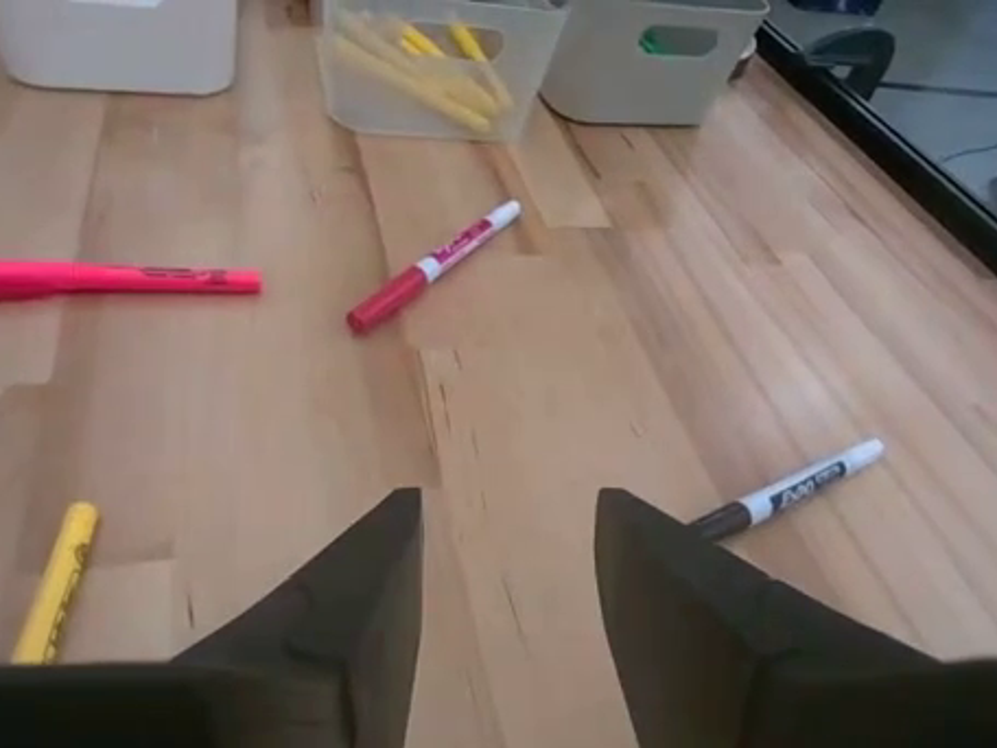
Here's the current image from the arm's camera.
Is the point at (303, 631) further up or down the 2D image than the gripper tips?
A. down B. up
A. down
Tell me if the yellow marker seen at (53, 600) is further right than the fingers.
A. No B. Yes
A. No
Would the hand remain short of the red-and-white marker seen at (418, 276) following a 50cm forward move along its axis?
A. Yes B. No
B. No
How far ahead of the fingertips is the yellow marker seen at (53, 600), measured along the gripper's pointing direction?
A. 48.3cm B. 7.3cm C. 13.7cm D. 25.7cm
B. 7.3cm
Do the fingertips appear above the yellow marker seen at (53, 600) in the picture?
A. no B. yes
B. yes
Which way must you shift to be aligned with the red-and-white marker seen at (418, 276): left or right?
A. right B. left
B. left
